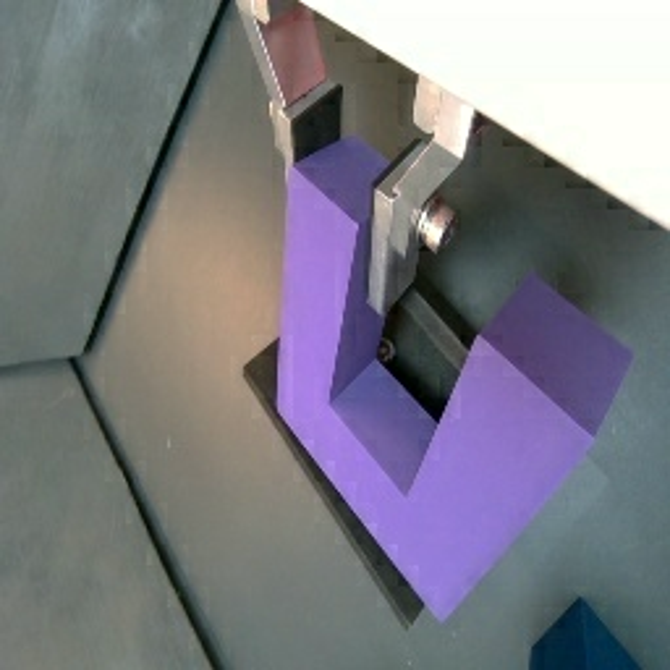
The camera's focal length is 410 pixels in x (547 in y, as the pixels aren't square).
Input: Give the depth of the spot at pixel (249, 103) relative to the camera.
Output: 0.255 metres
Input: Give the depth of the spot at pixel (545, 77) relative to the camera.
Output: 0.062 metres
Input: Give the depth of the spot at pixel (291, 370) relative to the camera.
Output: 0.171 metres
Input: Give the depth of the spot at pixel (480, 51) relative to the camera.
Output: 0.067 metres
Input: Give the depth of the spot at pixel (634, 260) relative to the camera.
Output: 0.162 metres
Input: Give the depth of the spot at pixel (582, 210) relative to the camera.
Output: 0.171 metres
